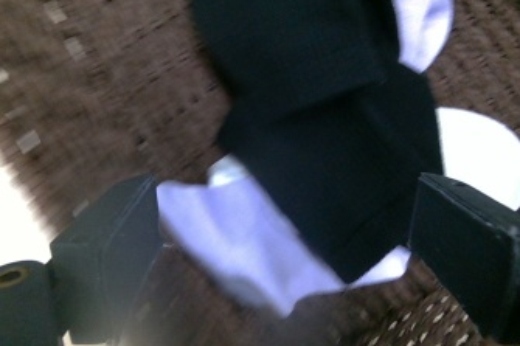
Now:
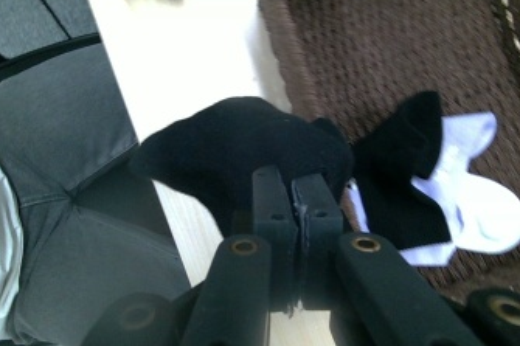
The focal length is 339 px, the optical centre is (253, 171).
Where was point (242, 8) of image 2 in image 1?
out of view
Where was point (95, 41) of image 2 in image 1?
out of view
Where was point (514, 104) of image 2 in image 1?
out of view
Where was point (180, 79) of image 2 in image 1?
out of view
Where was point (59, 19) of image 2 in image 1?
out of view
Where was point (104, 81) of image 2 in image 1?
out of view
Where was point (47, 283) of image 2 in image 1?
out of view
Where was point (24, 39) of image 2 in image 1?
out of view
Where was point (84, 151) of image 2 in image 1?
out of view
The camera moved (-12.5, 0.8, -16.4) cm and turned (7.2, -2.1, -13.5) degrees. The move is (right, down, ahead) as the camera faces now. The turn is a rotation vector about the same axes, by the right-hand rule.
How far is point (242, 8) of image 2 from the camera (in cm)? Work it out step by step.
In image 1: out of view, so can't triangulate
Estimated depth ≈ 38.6 cm
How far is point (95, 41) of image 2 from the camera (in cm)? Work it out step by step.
In image 1: out of view, so can't triangulate
Estimated depth ≈ 54.4 cm
